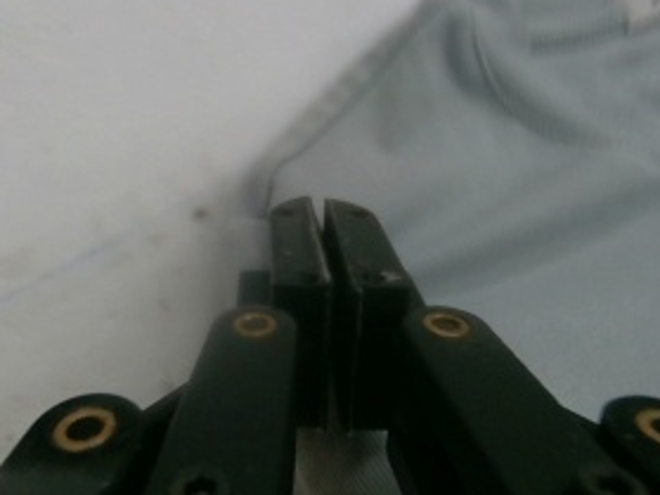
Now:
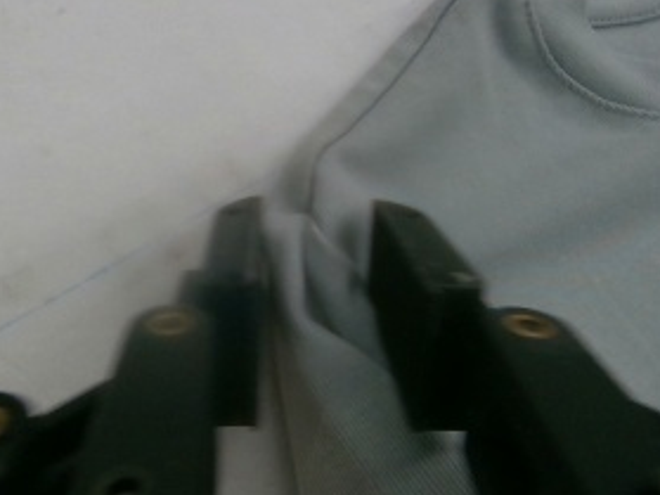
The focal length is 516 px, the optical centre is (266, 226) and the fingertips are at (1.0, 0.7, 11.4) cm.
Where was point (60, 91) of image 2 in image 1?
[61, 97]
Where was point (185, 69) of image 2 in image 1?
[172, 80]
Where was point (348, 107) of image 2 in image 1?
[306, 127]
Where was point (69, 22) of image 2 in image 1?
[71, 37]
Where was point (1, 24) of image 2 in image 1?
[12, 39]
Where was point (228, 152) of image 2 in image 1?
[205, 153]
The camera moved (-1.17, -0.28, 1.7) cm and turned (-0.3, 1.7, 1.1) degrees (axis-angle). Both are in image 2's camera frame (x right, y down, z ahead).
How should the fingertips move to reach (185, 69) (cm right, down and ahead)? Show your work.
Match in image 1: (172, 80)
Lens distortion: small
With the camera's turn undone = (172, 80) rotated by (0.3, -1.7, -1.1) degrees = (153, 78)
Parallax in x = 153 − 185 = -32 px
Pixels from centre = 153 − 266 = -113 px
Depth = (focal length × move right − pixels from centre × move ahead) ÷ parallax = (516 × (-1.17) − (-113) × 1.7) ÷ (-32) = (-603.72 − (-192.1)) ÷ (-32) = -411.62 ÷ (-32) = 12.9 cm
Right of the camera = (x − centre x) × depth ÷ focal length = (185 − 266) × 12.9 ÷ 516 = -2.0 cm
Down from the camera = (y − centre y) × depth ÷ focal length = (69 − 226) × 12.9 ÷ 516 = -3.9 cm
From the fingertips = (right, down, depth) − fingertips = (-2.0, -3.9, 12.9) − (1.0, 0.7, 11.4) = (-3.0, -4.6, 1.5) cm
Would the fingertips close on that exact spot? no
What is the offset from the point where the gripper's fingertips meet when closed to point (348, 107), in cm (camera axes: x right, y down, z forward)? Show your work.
Match in image 1: (306, 127)
Lens distortion: small
With the camera's turn undone = (306, 127) rotated by (0.3, -1.7, -1.1) degrees = (289, 124)
Parallax in x = 289 − 348 = -59 px
Pixels from centre = 289 − 266 = 23 px
Depth = (focal length × move right − pixels from centre × move ahead) ÷ parallax = (516 × (-1.17) − 23 × 1.7) ÷ (-59) = (-603.72 − 39.1) ÷ (-59) = -642.82 ÷ (-59) = 10.9 cm
Right of the camera = (x − centre x) × depth ÷ focal length = (348 − 266) × 10.9 ÷ 516 = 1.7 cm
Down from the camera = (y − centre y) × depth ÷ focal length = (107 − 226) × 10.9 ÷ 516 = -2.5 cm
From the fingertips = (right, down, depth) − fingertips = (1.7, -2.5, 10.9) − (1.0, 0.7, 11.4) = (0.7, -3.2, -0.5) cm
Would the fingertips close on that exact spot? no
